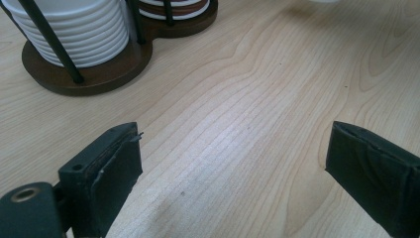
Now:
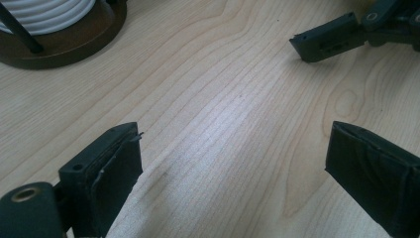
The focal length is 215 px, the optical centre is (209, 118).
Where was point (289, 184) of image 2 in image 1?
[290, 207]
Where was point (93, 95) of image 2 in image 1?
[122, 121]
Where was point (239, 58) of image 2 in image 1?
[247, 94]
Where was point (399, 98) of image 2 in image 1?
[383, 136]
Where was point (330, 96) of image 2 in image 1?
[324, 132]
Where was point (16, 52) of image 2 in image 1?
[61, 81]
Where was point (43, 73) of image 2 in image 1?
[80, 100]
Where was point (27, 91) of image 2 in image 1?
[66, 114]
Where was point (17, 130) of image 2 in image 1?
[57, 148]
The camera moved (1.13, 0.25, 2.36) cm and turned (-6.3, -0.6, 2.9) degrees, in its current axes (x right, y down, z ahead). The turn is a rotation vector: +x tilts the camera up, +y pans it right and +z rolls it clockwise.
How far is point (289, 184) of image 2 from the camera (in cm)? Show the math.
Match in image 1: (290, 207)
Lens distortion: small
Corrected for the turn = (290, 207) rotated by (6.3, 0.6, -2.9) degrees = (293, 177)
Parallax in y = 177 - 184 = -7 px, too small to triangulate
Depth by eye ≈ 12.0 cm
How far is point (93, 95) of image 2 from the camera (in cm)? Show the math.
Match in image 1: (122, 121)
Lens distortion: small
Corrected for the turn = (122, 121) rotated by (6.3, 0.6, -2.9) degrees = (124, 102)
Parallax in x = 124 - 93 = 31 px
Pixels from centre = 124 - 209 = -85 px
Depth = (focal length · move right - pixels from centre · move ahead) / parallax = (215 · 1.13 - (-85) · 2.36) / 31 = (242.95 - (-200.6)) / 31 = 443.55 / 31 = 14.3 cm
